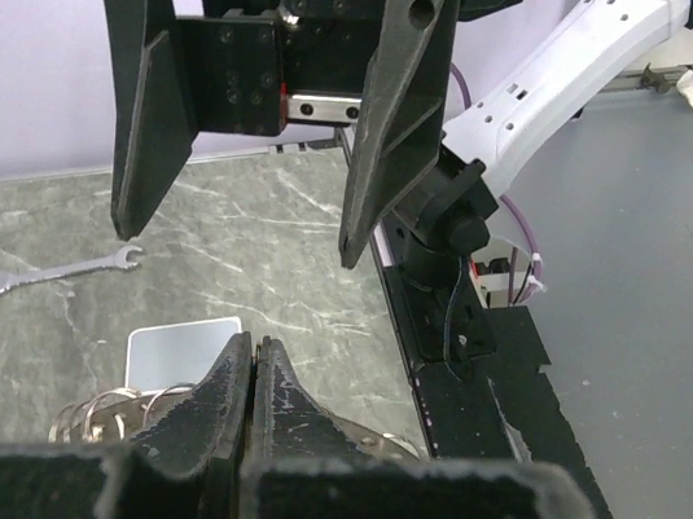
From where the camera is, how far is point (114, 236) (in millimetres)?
606

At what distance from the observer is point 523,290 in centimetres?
56.7

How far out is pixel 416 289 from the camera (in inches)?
21.76

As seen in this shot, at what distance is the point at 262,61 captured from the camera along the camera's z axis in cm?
22.3

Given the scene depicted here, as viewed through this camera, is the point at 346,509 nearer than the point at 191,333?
Yes

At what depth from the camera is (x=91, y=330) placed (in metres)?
0.519

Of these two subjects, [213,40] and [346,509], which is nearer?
[346,509]

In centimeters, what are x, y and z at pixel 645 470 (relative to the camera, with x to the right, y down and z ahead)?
(23.2, 16.5, 45.6)

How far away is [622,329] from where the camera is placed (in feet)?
1.795

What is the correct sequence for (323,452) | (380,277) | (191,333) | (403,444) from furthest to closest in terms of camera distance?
(380,277) → (191,333) → (403,444) → (323,452)

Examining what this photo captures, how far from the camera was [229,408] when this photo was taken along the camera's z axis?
0.298 ft

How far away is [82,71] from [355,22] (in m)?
0.545

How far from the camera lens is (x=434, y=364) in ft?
1.669

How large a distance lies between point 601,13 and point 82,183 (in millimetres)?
569

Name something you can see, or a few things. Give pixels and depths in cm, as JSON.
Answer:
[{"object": "wrench", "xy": [60, 273], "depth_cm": 56.3}]

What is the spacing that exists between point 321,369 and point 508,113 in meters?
0.264

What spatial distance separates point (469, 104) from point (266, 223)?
1.081ft

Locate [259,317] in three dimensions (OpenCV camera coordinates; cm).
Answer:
(-8.6, 5.7, 54.0)
